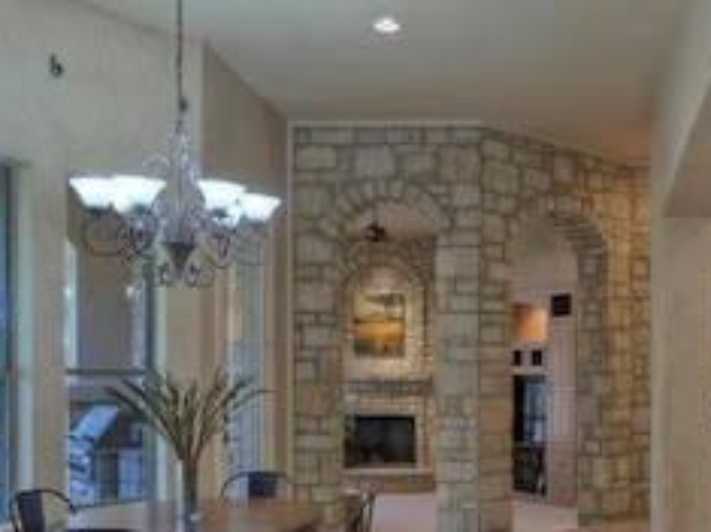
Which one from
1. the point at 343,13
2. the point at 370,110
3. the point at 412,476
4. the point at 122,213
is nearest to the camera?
the point at 122,213

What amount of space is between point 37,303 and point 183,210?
4.16ft

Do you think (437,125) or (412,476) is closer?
(437,125)

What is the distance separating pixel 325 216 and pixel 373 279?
390cm

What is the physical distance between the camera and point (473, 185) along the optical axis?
7366 mm

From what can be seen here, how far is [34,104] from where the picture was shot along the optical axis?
522cm

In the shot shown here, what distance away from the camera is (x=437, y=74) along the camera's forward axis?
249 inches

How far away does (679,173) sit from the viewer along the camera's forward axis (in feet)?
17.7

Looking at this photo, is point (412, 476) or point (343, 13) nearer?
point (343, 13)

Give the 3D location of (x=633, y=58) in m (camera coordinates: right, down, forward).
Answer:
(1.65, -1.22, 5.76)

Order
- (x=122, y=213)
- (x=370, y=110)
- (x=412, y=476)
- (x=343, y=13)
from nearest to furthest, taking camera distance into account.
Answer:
1. (x=122, y=213)
2. (x=343, y=13)
3. (x=370, y=110)
4. (x=412, y=476)

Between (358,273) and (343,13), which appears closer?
(343,13)

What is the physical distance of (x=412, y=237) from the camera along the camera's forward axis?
1126 cm

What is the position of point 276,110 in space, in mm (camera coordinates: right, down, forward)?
(-493, -1059, 7340)

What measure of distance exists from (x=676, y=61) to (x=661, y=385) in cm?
209

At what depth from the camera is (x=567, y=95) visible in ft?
21.6

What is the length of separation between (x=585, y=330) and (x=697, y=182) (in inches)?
115

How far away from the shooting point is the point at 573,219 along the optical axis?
315 inches

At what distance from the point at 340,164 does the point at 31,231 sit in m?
2.84

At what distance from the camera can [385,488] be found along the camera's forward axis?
34.9ft

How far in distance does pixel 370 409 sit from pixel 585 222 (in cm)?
404

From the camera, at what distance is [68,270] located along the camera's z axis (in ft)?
18.1

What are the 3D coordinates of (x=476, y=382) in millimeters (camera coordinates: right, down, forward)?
(906, 865, 7186)
